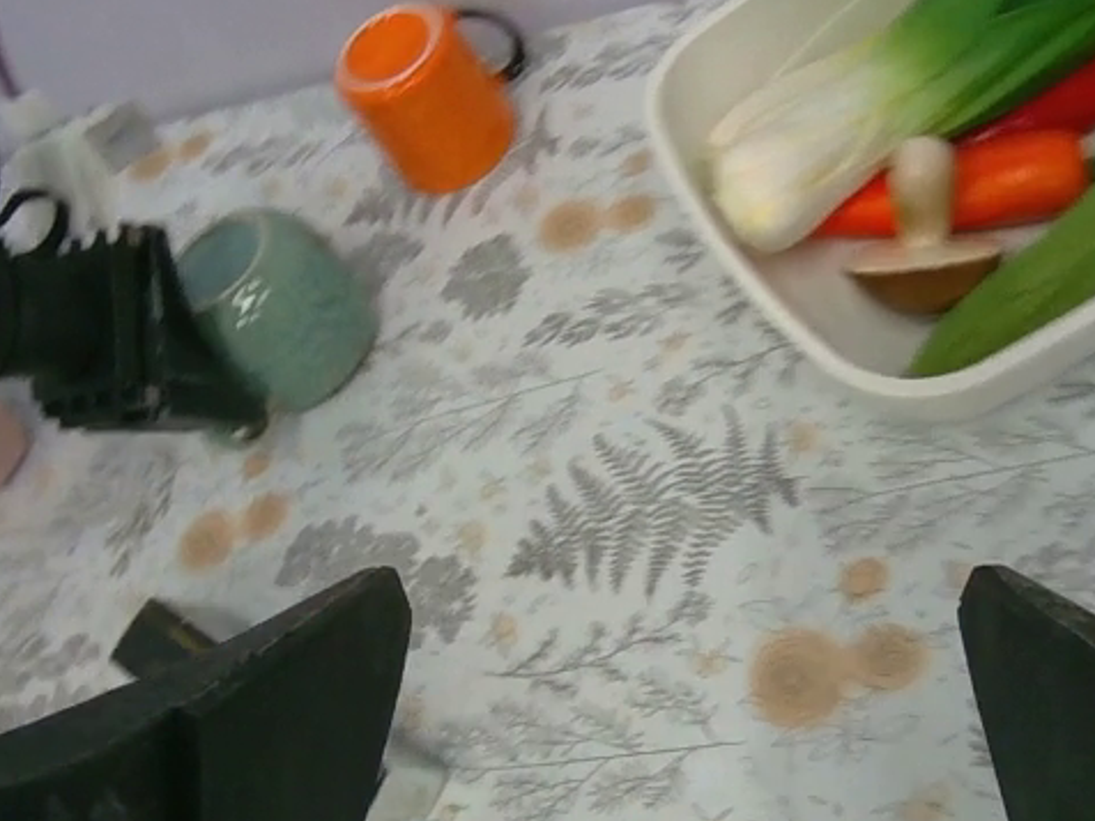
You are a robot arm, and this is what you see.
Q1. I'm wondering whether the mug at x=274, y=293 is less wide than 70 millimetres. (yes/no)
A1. No

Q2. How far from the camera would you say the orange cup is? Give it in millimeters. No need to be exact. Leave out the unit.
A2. 585

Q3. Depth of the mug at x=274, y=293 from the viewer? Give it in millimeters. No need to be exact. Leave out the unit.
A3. 538

